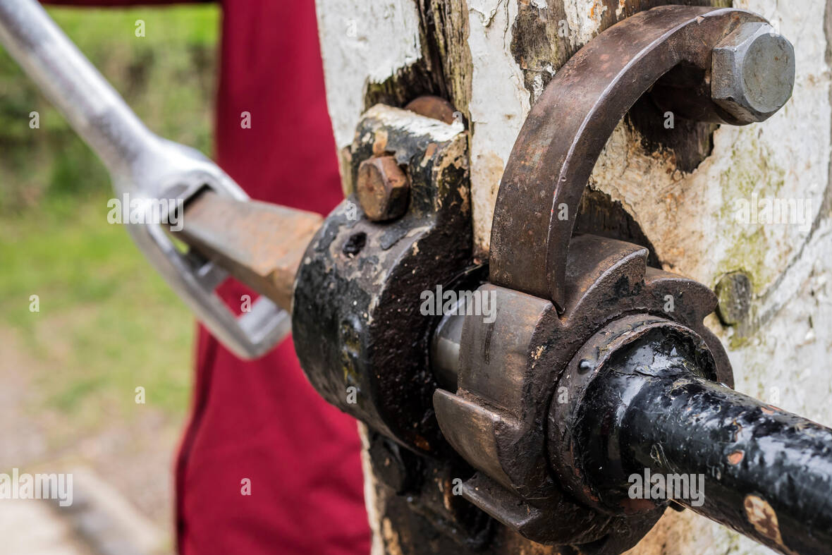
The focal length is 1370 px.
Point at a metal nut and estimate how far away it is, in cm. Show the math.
Pixel: (752, 72)
Edge pixels: (742, 123), (763, 23)
Size in pixels = sqrt((763 - 742)^2 + (123 - 23)^2) = 102 px
Actual size ≈ 3.2 cm
Distance from the camera = focal length * actual size / size in pixels = 1370 * 3.2 / 102 = 43.0 cm
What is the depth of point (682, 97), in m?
0.442
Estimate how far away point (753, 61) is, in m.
0.426
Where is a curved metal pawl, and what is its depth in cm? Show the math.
Pixel: (586, 132)
Edge pixels: (491, 281), (677, 5)
Size in pixels = sqrt((677 - 491)^2 + (281 - 5)^2) = 333 px
Actual size ≈ 10.2 cm
Distance from the camera = focal length * actual size / size in pixels = 1370 * 10.2 / 333 = 42.0 cm
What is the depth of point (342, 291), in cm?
49.0
